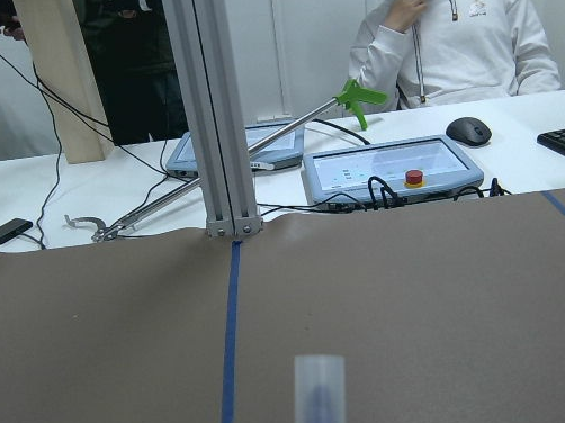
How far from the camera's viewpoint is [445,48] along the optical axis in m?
1.53

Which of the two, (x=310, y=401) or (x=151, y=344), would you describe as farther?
(x=151, y=344)

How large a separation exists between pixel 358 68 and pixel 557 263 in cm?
117.3

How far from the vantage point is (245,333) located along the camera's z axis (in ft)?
1.64

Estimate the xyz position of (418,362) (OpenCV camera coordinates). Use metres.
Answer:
(0.116, 0.129, 0.442)

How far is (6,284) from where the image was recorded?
62.5 centimetres

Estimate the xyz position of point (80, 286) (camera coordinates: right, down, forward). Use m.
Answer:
(-0.236, 0.088, 0.604)

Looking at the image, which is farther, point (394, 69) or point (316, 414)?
point (394, 69)

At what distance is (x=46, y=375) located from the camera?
1.572ft

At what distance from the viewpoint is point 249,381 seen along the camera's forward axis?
1.455 ft

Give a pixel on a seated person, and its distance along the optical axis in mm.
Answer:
(453,32), 1518 mm

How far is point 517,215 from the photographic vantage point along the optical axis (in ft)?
2.08

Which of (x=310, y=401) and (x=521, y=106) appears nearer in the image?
(x=310, y=401)

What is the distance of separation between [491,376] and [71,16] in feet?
3.68

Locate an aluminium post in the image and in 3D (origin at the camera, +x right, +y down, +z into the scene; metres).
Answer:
(215, 99), at (-0.073, -0.123, 0.570)

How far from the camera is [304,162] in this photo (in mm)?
1042

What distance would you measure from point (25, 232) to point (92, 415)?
637mm

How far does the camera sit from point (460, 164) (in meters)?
0.95

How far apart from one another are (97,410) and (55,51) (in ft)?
3.08
